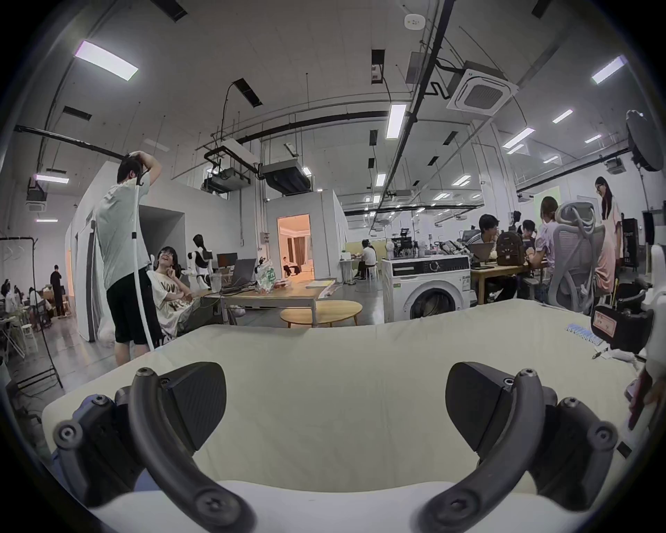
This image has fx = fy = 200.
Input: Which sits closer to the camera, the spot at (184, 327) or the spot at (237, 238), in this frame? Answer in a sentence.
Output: For the spot at (184, 327) versus the spot at (237, 238), closer to the camera is the spot at (184, 327).
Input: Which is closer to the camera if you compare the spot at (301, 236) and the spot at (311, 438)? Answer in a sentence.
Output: For the spot at (301, 236) versus the spot at (311, 438), closer to the camera is the spot at (311, 438).
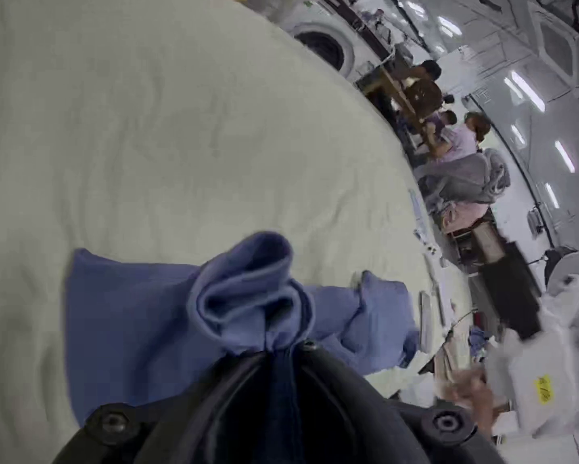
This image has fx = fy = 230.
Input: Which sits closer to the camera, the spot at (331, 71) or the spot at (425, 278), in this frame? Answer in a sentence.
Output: For the spot at (331, 71) versus the spot at (425, 278), closer to the camera is the spot at (425, 278).
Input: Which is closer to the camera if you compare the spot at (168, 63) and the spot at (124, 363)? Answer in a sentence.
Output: For the spot at (168, 63) versus the spot at (124, 363), closer to the camera is the spot at (124, 363).
